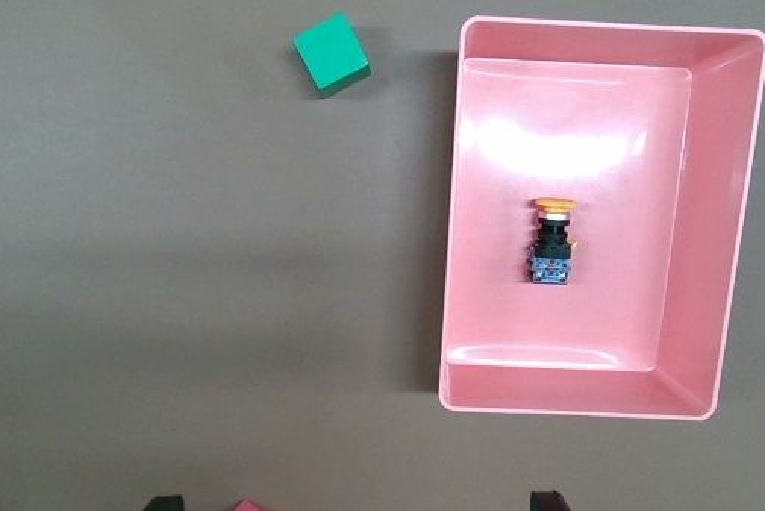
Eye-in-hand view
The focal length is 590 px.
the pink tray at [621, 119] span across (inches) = 10
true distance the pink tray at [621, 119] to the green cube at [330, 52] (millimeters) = 279
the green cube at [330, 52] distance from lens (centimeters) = 50
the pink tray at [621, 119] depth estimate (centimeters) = 55
